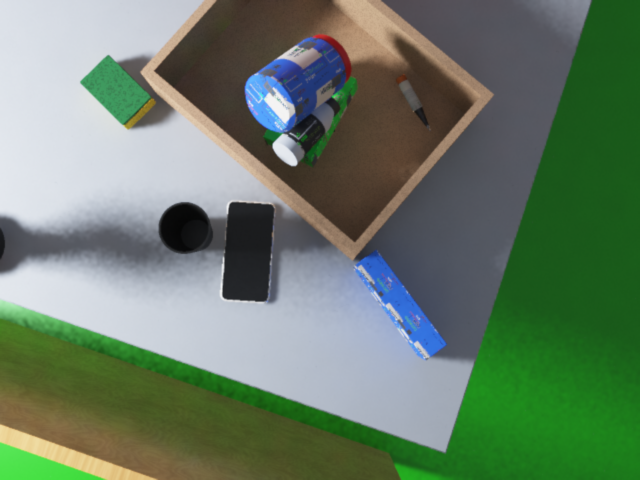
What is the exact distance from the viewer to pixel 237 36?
1.27m

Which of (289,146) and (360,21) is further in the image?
(360,21)

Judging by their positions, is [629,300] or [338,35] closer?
[338,35]

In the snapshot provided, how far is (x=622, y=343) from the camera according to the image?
191.2 centimetres

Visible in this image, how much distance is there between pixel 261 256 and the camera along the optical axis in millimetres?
1240

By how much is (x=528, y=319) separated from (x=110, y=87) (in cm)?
113.9

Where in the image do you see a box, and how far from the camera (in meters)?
[399, 305], 1.147 meters

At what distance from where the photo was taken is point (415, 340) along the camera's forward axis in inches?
45.01

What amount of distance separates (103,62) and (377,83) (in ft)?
1.38

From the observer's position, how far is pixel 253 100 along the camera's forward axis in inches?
43.09

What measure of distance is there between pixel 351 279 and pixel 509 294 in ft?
2.59

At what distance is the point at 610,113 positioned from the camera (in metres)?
1.96

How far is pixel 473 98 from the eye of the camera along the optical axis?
117.8 cm

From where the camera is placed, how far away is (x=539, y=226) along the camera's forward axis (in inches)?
76.19

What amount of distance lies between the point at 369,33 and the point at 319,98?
228 millimetres

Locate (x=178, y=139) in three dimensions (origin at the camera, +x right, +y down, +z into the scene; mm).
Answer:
(-220, -156, 1263)

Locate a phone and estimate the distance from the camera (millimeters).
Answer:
(248, 251), 1240 millimeters

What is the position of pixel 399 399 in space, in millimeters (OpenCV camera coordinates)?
(120, 241, 1230)

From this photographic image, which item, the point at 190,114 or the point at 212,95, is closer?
the point at 190,114
